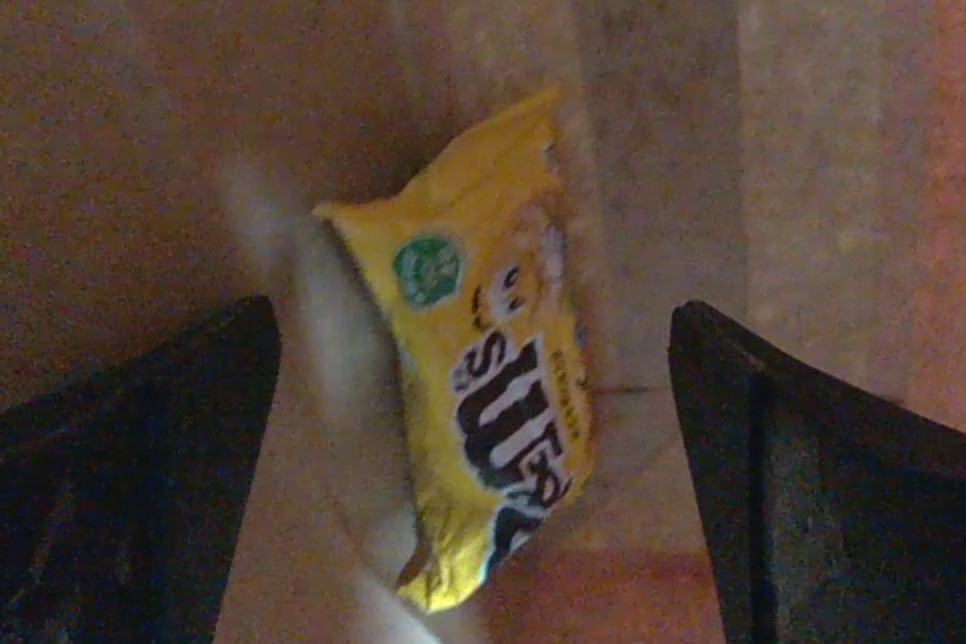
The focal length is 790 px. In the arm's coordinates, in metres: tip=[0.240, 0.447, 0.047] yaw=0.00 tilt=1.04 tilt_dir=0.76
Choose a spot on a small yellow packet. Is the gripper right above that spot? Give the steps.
Small yellow packet: at (459, 255)
Going straight down, the gripper lands at: (433, 291)
Gap right in the picture ≈ 0.006 m
Gap up in the picture ≈ 0.007 m
Picture right, in the arm's axes = (cos(yaw), sin(yaw)) = (cos(0.00), sin(0.00)) = (1.000, 0.000)
Picture up, in the arm's axes = (-sin(yaw), cos(yaw)) = (0.000, 1.000)
Move = gap right · picture right + gap up · picture up = 0.006 · (1.000, 0.000) + 0.007 · (0.000, 1.000) = (0.006, 0.007) m
Target = tip + move = (0.240, 0.447) + (0.006, 0.007) = (0.246, 0.454) m
Distance to move = √(0.006² + 0.007²) = 0.009 m
Lined up (within 0.02 m)? 0.009 < 0.02, so yes
